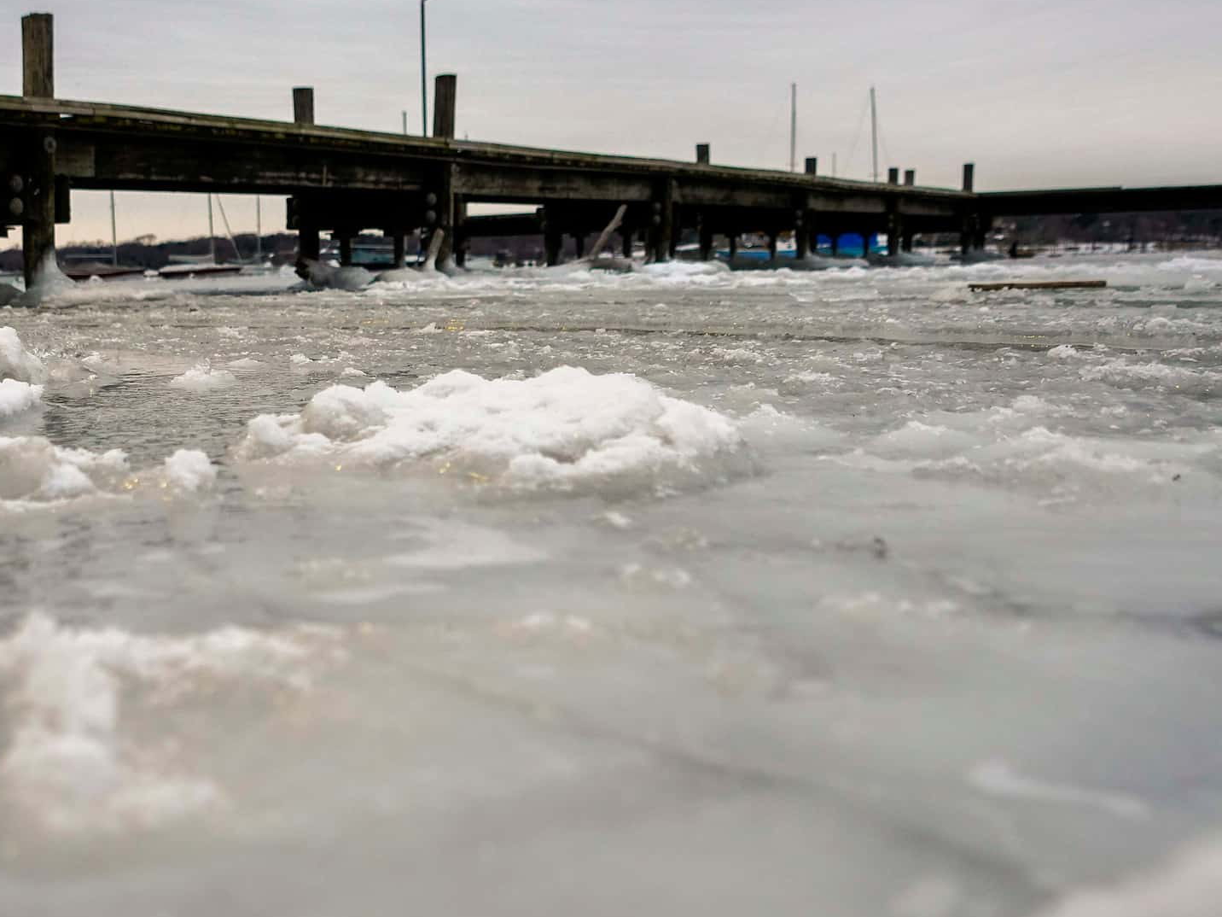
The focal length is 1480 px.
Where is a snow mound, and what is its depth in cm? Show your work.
Pixel: (507, 431)
Opposite edges: (247, 426), (742, 435)
Size in pixels = √((742 - 247)² + (435 - 426)²) = 495 px
Physical size ≈ 119.7 cm
Depth = focal length · physical size / size in pixels = 1480 · 119.7 / 495 = 357.9 cm
